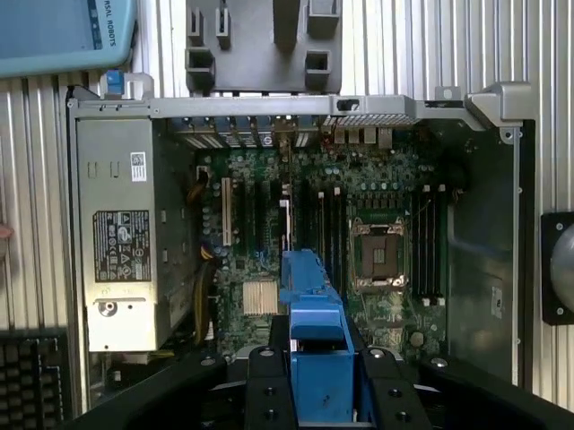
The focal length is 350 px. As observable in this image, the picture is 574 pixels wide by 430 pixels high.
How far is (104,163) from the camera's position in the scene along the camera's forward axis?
12.18 inches

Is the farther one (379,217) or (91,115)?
(379,217)

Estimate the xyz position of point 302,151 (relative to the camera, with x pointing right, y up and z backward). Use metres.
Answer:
(0.021, 0.088, -0.460)

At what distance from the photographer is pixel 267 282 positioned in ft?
1.513

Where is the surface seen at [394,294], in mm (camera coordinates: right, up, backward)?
(144, -101, -471)

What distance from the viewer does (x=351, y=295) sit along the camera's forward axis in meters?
0.469

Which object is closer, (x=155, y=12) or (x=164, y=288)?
(x=164, y=288)

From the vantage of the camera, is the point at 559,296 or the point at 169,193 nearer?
the point at 169,193

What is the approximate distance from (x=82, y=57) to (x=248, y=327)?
1.321ft

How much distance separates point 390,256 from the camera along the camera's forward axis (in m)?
0.466

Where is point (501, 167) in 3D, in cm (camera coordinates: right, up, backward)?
(20.7, 4.9, -33.6)

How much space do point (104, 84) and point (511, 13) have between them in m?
0.521

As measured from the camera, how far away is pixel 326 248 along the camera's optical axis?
45.8cm

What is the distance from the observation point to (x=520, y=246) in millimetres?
317

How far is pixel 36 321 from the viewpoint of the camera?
48.7 centimetres

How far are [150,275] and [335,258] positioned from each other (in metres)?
0.236

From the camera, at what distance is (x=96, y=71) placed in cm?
46.6

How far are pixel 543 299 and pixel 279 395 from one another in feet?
1.826

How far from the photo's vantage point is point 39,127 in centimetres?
47.4

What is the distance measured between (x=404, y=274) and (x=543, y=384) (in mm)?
273

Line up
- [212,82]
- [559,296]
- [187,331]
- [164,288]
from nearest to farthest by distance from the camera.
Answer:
1. [164,288]
2. [187,331]
3. [212,82]
4. [559,296]

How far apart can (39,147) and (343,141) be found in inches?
16.09

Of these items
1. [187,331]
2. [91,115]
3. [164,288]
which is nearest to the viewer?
[91,115]
